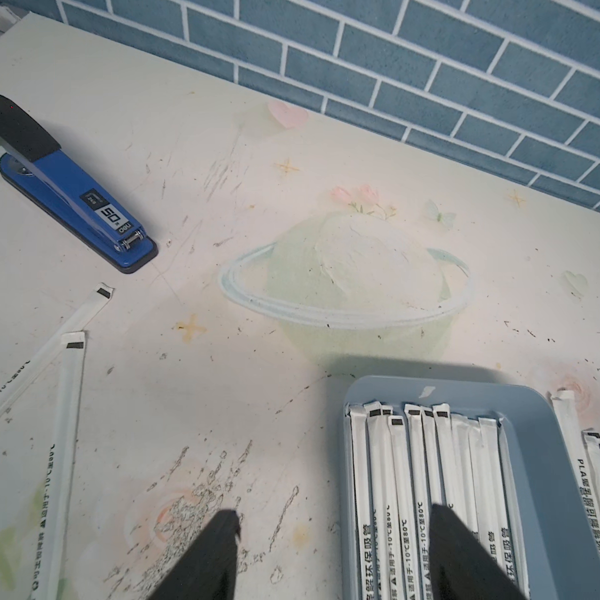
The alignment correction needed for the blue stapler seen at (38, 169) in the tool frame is 22.2 cm left and 6.9 cm up.
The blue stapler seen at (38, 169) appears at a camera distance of 25.4 cm.
